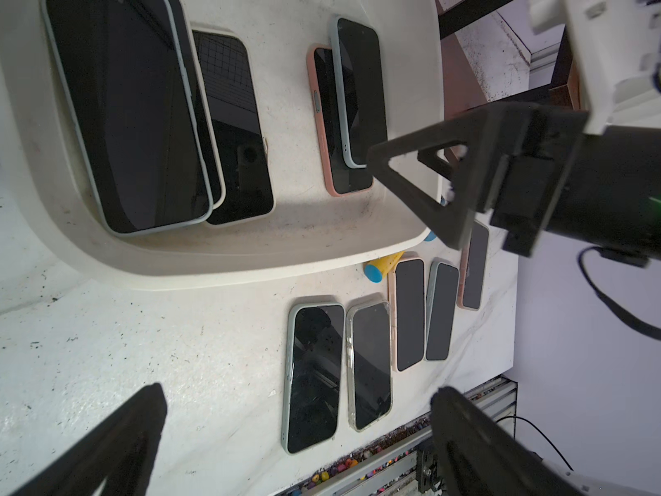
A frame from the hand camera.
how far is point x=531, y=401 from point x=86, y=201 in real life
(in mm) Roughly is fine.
920
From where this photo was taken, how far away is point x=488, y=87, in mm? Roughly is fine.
588
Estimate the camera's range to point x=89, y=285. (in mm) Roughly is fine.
186
